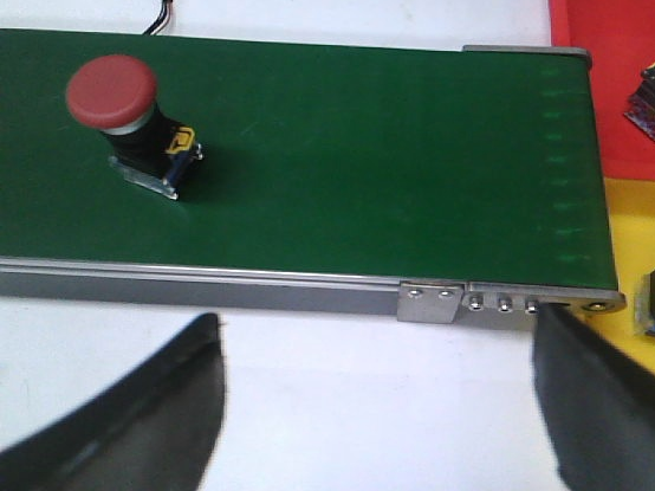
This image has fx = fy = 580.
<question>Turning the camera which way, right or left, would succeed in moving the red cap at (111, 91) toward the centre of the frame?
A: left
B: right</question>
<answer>A</answer>
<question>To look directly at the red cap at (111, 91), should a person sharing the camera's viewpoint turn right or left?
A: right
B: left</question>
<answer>B</answer>
